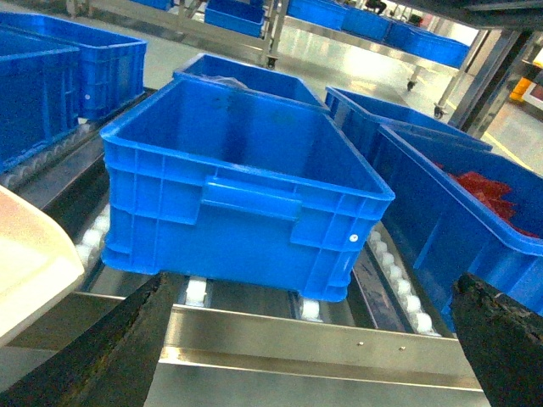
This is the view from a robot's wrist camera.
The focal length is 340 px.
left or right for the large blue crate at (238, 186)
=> Left.
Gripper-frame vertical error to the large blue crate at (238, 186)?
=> Down by 8.1 cm.
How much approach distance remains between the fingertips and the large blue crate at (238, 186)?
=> 23.1 cm.
